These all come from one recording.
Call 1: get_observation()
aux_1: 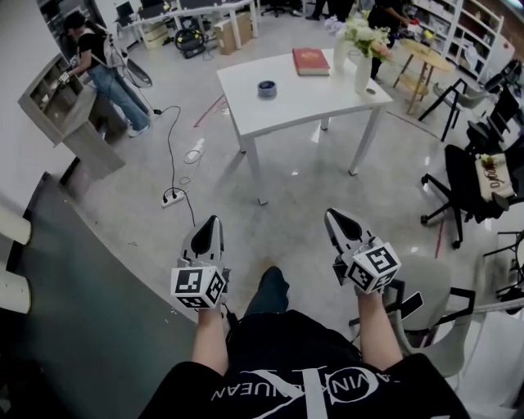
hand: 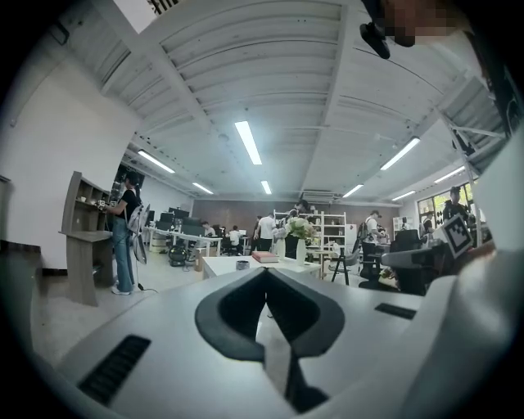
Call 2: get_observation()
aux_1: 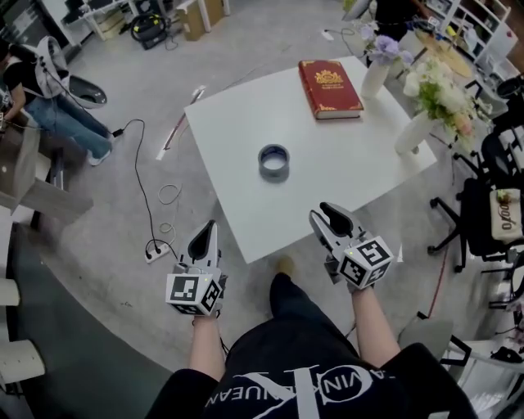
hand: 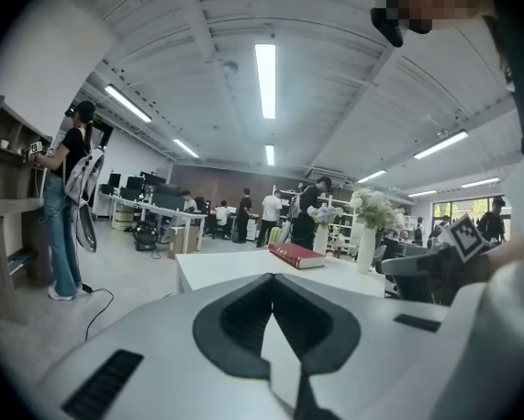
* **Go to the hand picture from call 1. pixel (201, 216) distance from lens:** 5.08m
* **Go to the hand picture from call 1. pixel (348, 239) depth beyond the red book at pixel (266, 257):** 3.34m
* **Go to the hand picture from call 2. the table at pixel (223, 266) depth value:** 0.49m
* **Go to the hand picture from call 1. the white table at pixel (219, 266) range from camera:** 0.77m
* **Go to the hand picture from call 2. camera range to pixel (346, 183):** 4.38m
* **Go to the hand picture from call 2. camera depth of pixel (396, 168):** 2.88m
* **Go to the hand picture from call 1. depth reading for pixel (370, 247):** 2.07m
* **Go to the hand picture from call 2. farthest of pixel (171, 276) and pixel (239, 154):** Pixel (239, 154)
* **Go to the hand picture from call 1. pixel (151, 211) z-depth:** 3.33m
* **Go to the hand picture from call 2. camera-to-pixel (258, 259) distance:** 0.63m
